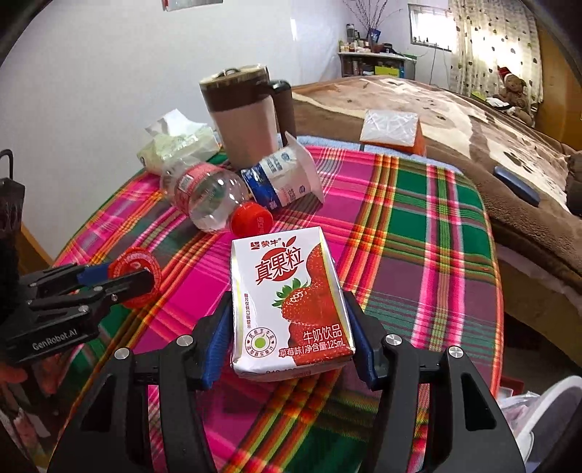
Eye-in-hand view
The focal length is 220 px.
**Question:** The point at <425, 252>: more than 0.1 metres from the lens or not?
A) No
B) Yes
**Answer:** B

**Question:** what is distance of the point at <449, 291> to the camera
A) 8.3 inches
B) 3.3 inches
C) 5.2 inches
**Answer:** C

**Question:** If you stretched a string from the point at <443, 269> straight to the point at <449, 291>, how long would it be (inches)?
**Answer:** 0.8 inches

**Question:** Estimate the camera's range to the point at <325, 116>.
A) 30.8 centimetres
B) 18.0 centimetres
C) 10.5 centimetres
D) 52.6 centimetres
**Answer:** D

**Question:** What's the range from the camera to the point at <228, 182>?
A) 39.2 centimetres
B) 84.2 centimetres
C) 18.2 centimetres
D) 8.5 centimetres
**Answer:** C

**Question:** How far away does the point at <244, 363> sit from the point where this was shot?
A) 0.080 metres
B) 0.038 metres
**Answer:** A

